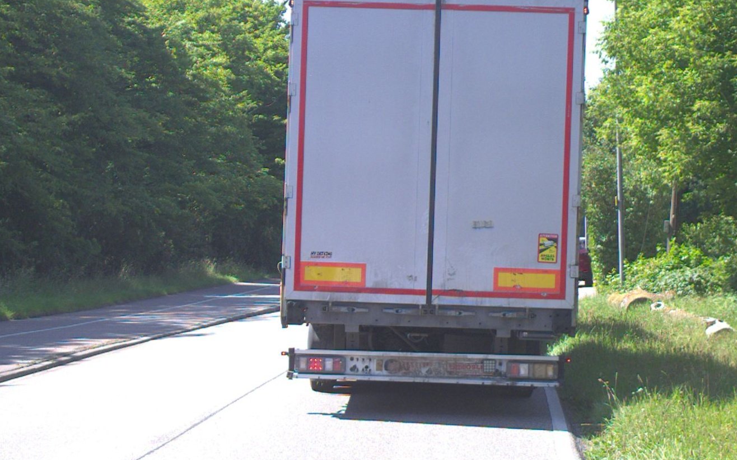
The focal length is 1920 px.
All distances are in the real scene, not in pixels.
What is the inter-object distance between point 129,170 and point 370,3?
4769 centimetres

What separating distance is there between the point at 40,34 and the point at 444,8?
3407 cm

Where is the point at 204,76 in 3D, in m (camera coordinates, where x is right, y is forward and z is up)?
(-5.50, 64.37, 5.10)

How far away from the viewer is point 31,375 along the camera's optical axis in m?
23.6

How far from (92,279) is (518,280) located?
118 feet

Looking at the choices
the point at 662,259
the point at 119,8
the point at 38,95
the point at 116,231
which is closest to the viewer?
the point at 662,259

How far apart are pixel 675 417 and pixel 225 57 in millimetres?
56810

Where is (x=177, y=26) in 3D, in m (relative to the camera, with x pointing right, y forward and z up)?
(-7.09, 71.08, 7.49)

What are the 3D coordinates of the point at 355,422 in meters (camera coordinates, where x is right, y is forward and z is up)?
(-0.11, 16.22, -1.62)

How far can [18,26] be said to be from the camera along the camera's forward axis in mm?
47627

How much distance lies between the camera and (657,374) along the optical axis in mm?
19382

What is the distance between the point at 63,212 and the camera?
51632mm

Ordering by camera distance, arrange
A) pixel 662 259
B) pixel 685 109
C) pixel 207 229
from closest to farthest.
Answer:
pixel 685 109 → pixel 662 259 → pixel 207 229

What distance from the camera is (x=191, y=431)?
15.3 meters

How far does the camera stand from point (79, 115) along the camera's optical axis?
194 ft

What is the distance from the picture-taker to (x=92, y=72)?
5448 centimetres

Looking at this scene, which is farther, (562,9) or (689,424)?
(562,9)

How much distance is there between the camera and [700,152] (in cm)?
3428

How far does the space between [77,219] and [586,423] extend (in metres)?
36.6

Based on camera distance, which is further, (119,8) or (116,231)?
(116,231)

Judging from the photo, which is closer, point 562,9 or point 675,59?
point 562,9

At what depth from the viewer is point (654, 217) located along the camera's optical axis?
5075 centimetres

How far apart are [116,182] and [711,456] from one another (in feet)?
151
